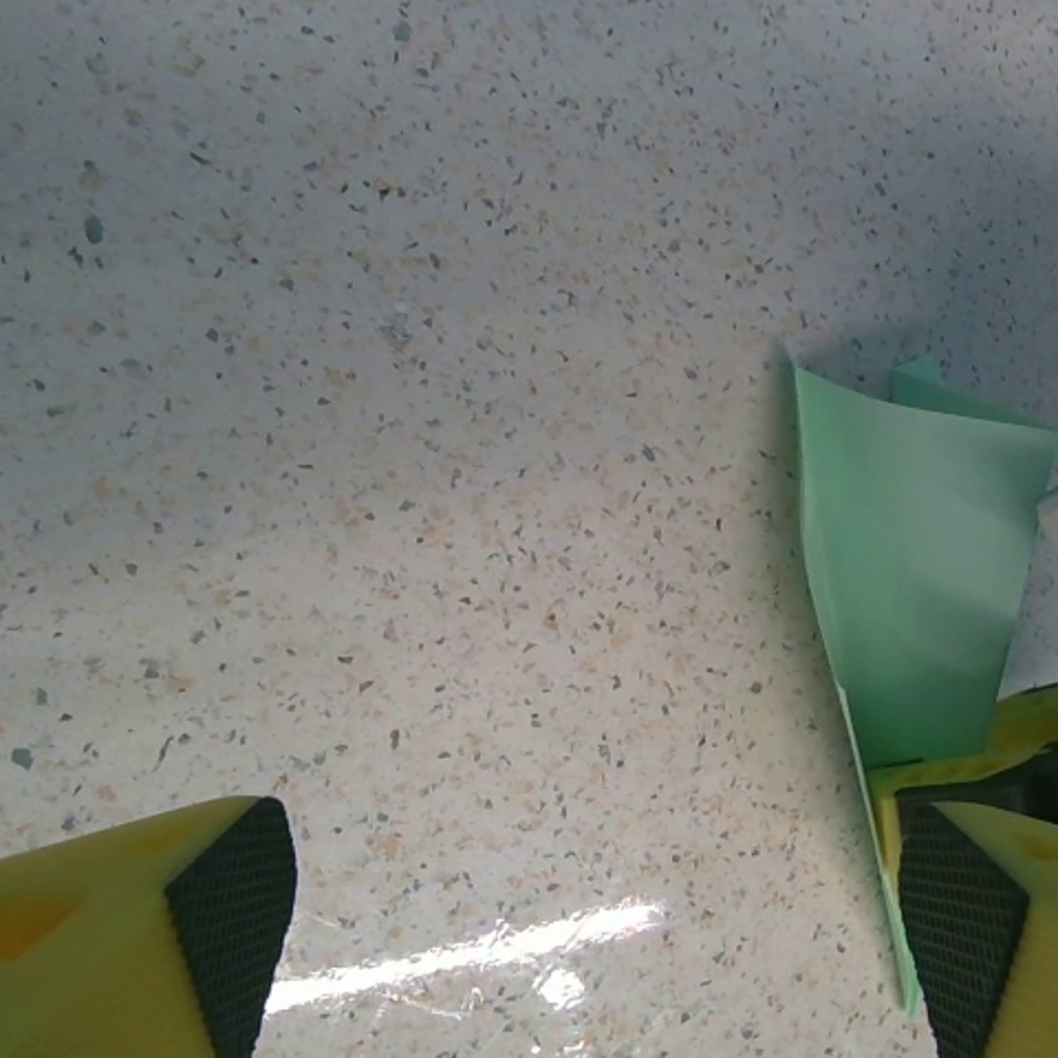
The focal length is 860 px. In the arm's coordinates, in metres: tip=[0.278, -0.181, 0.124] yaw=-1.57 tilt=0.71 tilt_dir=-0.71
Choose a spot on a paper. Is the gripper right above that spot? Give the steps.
Paper: pixel (913, 574)
Spot straight below the gripper: (351, 700)
Offset right in the picture ≈ 0.157 m
Offset up in the picture ≈ 0.027 m
Picture right, in the arm's axes = (cos(yaw), sin(yaw)) = (cos(-1.57), sin(-1.57)) = (0.001, -1.000)
Picture up, in the arm's axes = (-sin(yaw), cos(yaw)) = (1.000, 0.001)
Move = offset right × picture right + offset up × picture up = 0.157 × (0.001, -1.000) + 0.027 × (1.000, 0.001) = (0.027, -0.157) m
Target = tip + move = (0.278, -0.181) + (0.027, -0.157) = (0.305, -0.338) m
Distance to move = √(0.027² + (-0.157)²) = 0.159 m
Lined up (within 0.02 m)? 0.159 ≥ 0.02, so no
